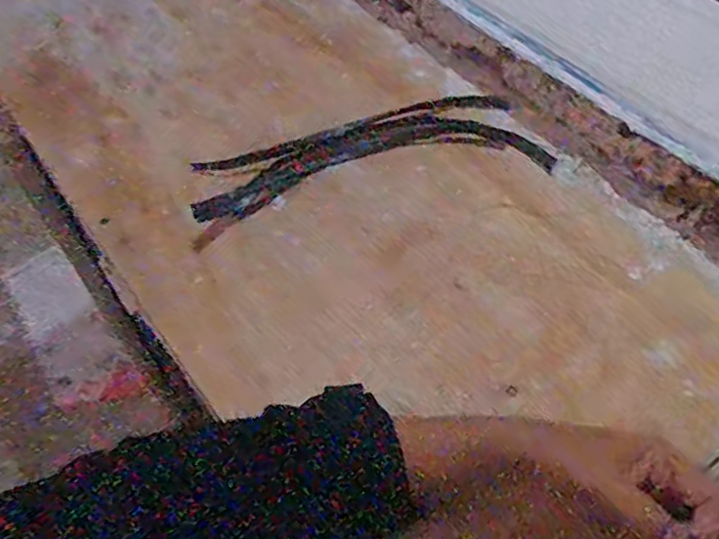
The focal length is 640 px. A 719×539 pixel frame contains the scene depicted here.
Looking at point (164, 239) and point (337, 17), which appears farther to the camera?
point (337, 17)

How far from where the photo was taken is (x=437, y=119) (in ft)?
1.928

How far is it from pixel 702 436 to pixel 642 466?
0.051 metres

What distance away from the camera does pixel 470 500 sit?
0.397 m

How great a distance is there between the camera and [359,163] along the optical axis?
22.09 inches

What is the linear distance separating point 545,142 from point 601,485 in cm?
30.1

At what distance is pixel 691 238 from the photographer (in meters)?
0.506

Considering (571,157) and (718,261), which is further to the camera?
(571,157)

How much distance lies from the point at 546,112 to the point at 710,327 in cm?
23.0

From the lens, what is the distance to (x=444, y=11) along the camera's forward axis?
62.5 centimetres

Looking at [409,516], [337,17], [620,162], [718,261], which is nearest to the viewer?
[409,516]

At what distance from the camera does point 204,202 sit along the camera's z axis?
52.1 centimetres

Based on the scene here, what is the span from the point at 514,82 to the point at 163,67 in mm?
375

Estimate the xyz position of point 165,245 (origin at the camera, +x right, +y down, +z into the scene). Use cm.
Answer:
(-15.2, -1.9, 50.4)

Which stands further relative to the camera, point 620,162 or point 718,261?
point 620,162

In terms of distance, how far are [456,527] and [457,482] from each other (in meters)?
0.026

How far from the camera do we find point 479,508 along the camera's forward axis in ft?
1.293

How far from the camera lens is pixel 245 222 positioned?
0.523 meters

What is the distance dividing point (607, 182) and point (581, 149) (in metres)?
0.037

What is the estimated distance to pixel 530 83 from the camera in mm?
584

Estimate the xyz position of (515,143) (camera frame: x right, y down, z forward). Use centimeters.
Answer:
(13.9, -11.3, 57.5)

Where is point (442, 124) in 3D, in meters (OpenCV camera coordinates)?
(0.075, -0.132, 0.586)

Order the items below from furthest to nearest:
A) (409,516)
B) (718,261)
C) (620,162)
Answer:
(620,162), (718,261), (409,516)
